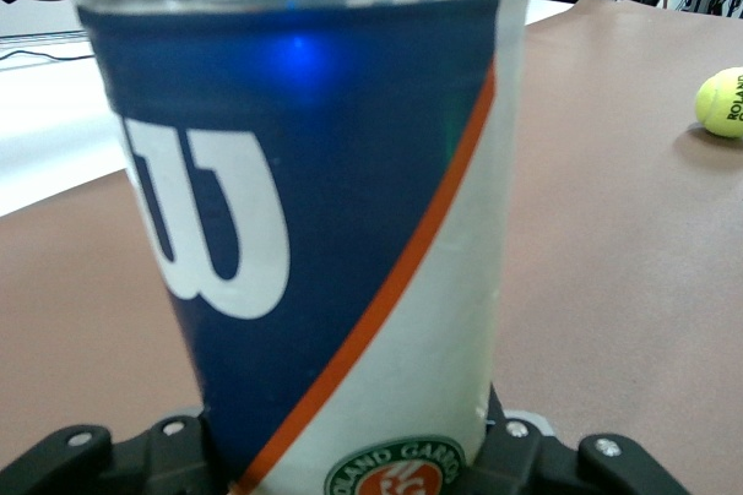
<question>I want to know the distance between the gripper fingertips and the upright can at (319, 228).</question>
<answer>11.4 cm.</answer>
